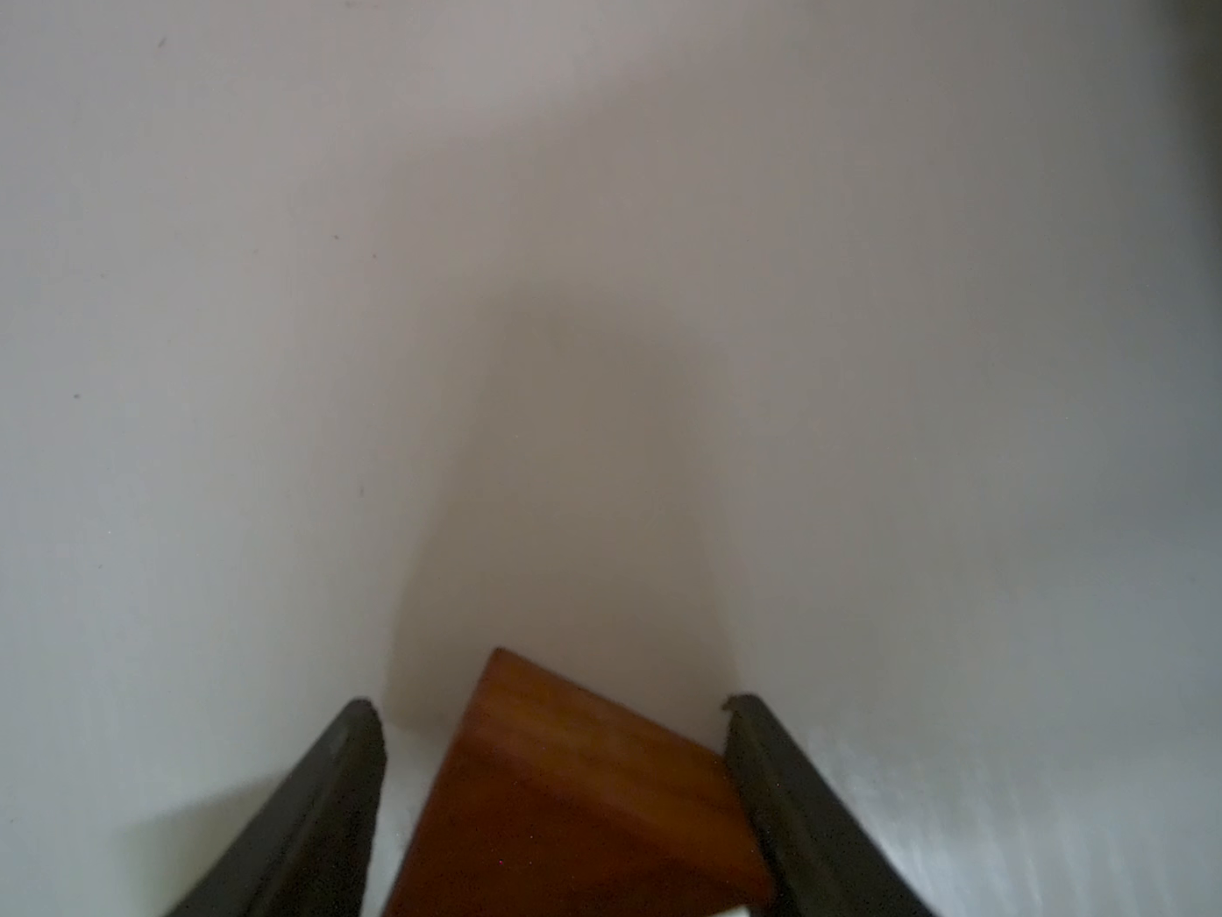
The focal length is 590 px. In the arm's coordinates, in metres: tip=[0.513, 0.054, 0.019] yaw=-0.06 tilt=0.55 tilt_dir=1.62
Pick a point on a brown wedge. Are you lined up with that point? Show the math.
Brown wedge: pixel (564, 796)
Where the gripper would land: (547, 736)
Offset right in the picture ≈ 0.004 m
Offset up in the picture ≈ 0.001 m
Picture right, in the arm's axes = (cos(yaw), sin(yaw)) = (cos(-0.06), sin(-0.06)) = (0.998, -0.060)
Picture up, in the arm's axes = (-sin(yaw), cos(yaw)) = (0.060, 0.998)
Move = offset right × picture right + offset up × picture up = 0.004 × (0.998, -0.060) + 0.001 × (0.060, 0.998) = (0.004, 0.001) m
Goal = tip + move = (0.513, 0.054) + (0.004, 0.001) = (0.517, 0.055) m
Length of the move = √(0.004² + 0.001²) = 0.004 m
Lined up (within 0.02 m)? 0.004 < 0.02, so yes
